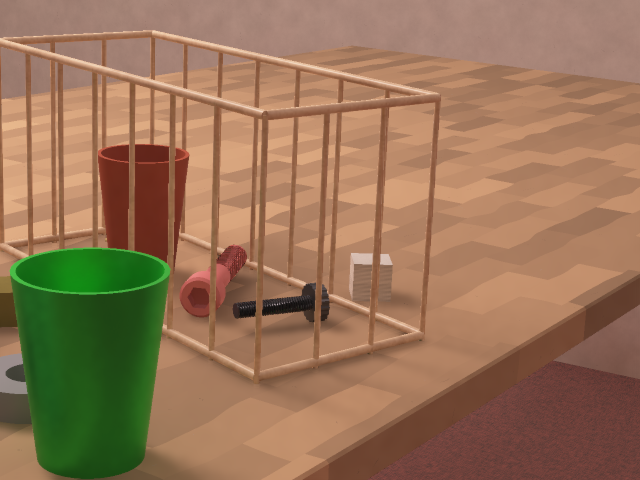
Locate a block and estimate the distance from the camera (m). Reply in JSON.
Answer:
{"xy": [363, 277], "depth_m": 1.034}

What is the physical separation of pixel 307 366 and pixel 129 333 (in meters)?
0.21

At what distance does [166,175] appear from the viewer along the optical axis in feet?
3.39

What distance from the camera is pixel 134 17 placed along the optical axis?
3.73m

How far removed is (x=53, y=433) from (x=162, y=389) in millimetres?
140

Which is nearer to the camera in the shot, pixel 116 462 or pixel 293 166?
pixel 116 462

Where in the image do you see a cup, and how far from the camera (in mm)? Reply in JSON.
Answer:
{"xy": [145, 196], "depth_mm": 1034}

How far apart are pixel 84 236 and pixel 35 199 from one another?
0.481 ft

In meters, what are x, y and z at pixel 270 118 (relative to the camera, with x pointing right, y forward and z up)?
(-0.030, 0.820, 0.074)

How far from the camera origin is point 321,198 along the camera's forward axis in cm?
86.5

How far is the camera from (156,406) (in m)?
0.82

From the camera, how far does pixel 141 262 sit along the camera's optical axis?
0.75m

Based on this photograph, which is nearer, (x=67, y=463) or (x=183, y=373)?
(x=67, y=463)

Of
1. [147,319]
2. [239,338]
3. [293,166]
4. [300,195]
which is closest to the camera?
[147,319]

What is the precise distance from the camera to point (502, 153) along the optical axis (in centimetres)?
160.9

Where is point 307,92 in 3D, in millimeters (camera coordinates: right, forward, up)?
(-18, 1974, 217)

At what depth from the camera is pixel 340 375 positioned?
0.89 metres

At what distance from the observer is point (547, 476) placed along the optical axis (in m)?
2.71

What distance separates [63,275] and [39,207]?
1.738 feet
